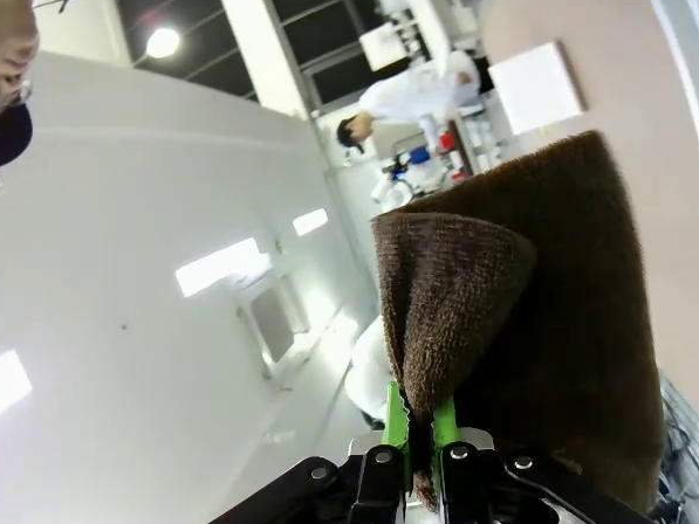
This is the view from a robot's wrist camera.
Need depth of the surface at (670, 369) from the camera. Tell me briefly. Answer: The scene depth at the surface at (670, 369) is 43.1 cm.
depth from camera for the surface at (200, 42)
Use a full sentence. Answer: Looking through the camera, the surface at (200, 42) is about 584.9 cm away.
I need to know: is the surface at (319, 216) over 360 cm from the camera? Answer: Yep
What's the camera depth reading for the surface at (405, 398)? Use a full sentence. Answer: The distance between the camera and the surface at (405, 398) comes out to 12.4 cm.
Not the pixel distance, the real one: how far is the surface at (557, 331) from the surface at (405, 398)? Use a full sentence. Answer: The segment joining the surface at (557, 331) and the surface at (405, 398) has a length of 5.7 cm.
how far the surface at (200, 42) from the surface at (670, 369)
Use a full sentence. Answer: The 3D distance between the surface at (200, 42) and the surface at (670, 369) comes to 706.0 cm.
